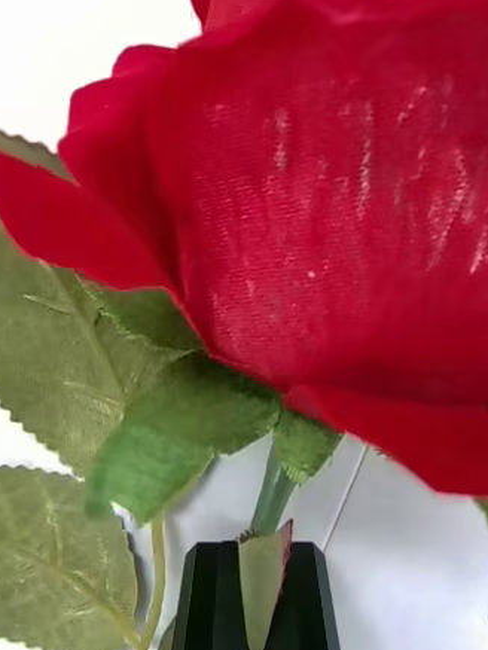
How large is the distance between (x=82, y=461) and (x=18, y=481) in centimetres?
1.4

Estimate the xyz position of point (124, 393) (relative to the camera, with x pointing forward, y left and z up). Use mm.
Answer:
(103, 21, -12)

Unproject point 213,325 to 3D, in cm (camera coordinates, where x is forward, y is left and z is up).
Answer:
(6.2, 0.3, 0.0)

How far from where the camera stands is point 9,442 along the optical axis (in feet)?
0.387

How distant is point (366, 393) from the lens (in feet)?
0.201

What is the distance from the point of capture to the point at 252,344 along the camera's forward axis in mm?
62

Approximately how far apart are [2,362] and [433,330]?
0.248 feet

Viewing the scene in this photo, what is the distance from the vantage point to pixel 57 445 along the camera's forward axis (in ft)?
0.350

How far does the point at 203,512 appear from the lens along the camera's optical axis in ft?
0.370

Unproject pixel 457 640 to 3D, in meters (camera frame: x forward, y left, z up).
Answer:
(0.106, -0.037, -0.055)

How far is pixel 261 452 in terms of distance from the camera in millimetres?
111

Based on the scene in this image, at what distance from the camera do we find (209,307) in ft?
0.202

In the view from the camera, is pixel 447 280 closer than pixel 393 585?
Yes

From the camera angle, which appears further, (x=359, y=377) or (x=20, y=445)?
(x=20, y=445)

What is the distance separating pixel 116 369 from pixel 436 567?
0.217ft

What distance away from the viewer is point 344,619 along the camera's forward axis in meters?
0.109

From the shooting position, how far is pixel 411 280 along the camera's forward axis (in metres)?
0.053

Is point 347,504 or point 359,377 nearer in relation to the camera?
point 359,377

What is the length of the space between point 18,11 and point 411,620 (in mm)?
141

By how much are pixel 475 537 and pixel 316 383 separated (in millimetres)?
63
